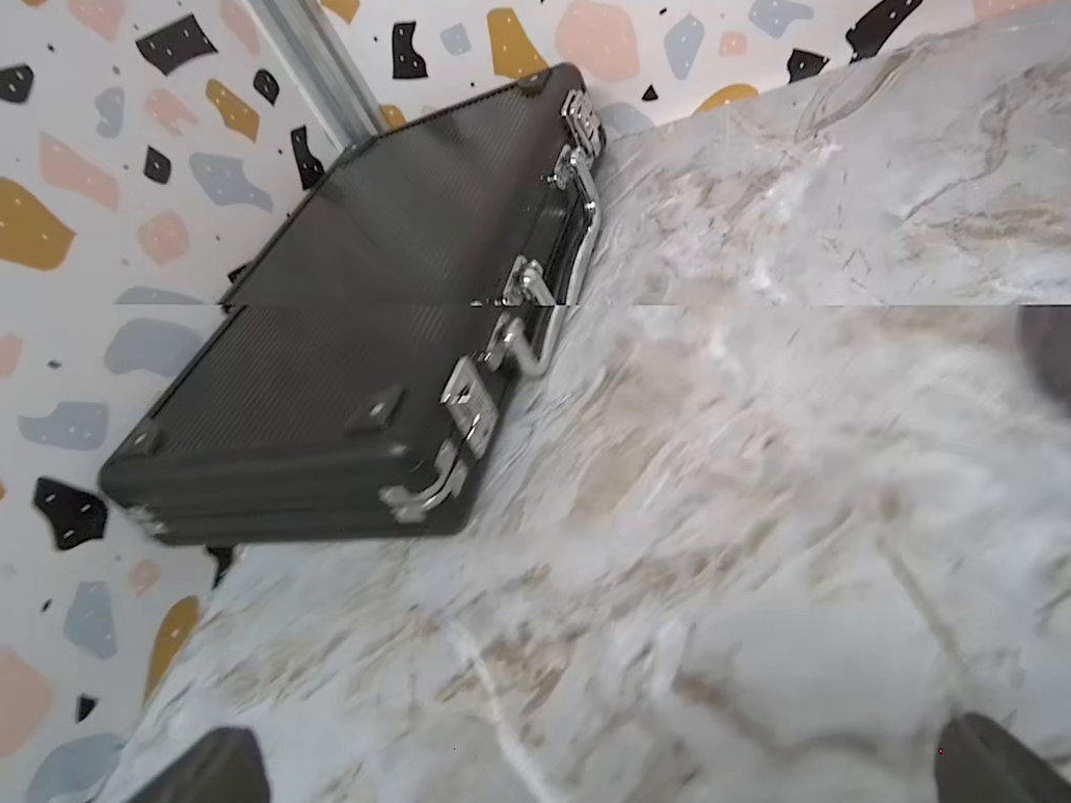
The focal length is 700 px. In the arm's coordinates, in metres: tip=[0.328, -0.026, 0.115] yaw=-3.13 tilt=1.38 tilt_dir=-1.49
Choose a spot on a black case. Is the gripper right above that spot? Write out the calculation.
Black case: pixel (322, 426)
Where the gripper would land: below the image
Error right in the image: about -0.136 m
Error up in the image: about 0.160 m
Image right, in the arm's axes = (cos(yaw), sin(yaw)) = (cos(-3.13), sin(-3.13)) = (-1.000, -0.012)
Image up, in the arm's axes = (-sin(yaw), cos(yaw)) = (0.012, -1.000)
Move = error right * image right + error up * image up = -0.136 * (-1.000, -0.012) + 0.160 * (0.012, -1.000) = (0.138, -0.158) m
New position = tip + move = (0.328, -0.026) + (0.138, -0.158) = (0.466, -0.184) m
Length of the move = sqrt(0.138^2 + (-0.158)^2) = 0.210 m
Lined up (within 0.02 m)? 0.210 >= 0.02, so no
